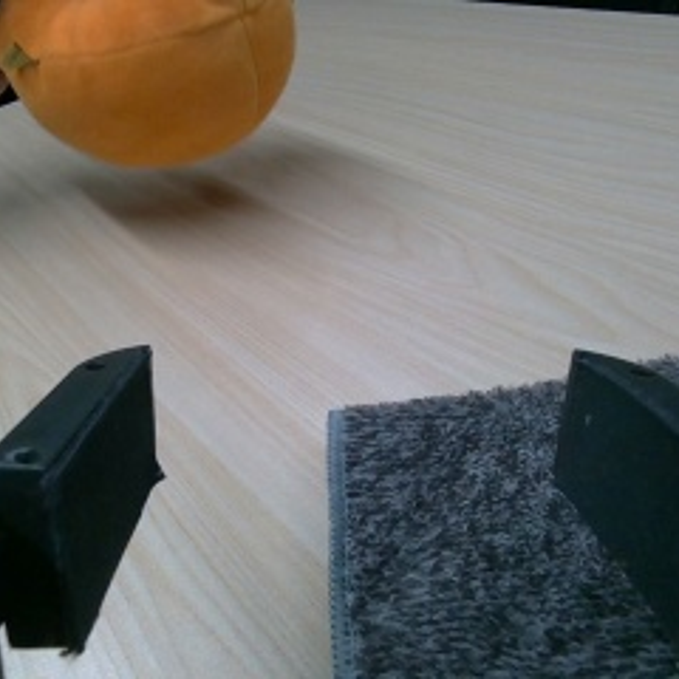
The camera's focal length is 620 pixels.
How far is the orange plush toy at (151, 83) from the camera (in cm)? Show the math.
True size ≈ 12.7 cm
Opposite edges: (12, 83), (284, 83)
Apparent size = 284 − 12 = 272 px
Depth = focal length × true size ÷ apparent size = 620 × 12.7 ÷ 272 = 28.9 cm
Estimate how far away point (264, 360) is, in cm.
24.0
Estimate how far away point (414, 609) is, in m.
0.140
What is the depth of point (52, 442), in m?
0.069
